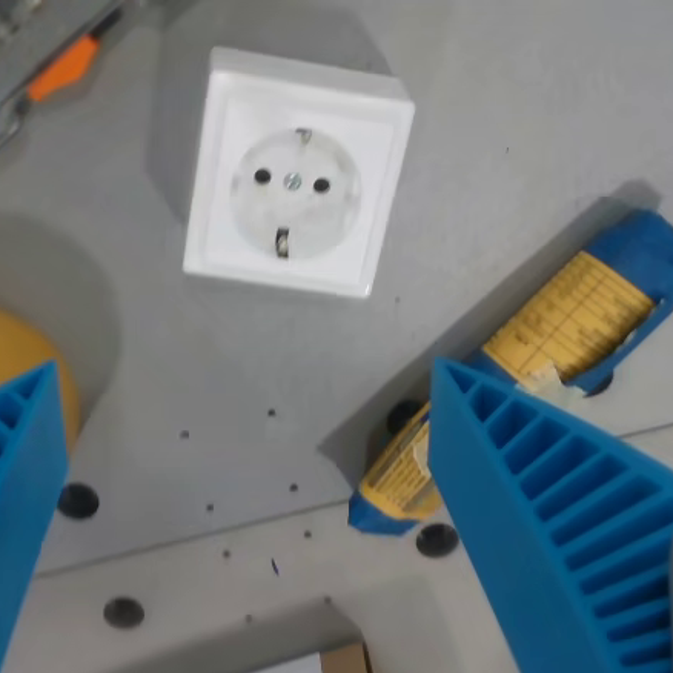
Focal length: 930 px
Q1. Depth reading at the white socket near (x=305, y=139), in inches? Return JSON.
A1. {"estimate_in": 10.8}

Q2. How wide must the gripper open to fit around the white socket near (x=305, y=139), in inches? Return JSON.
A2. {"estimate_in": 2.4}

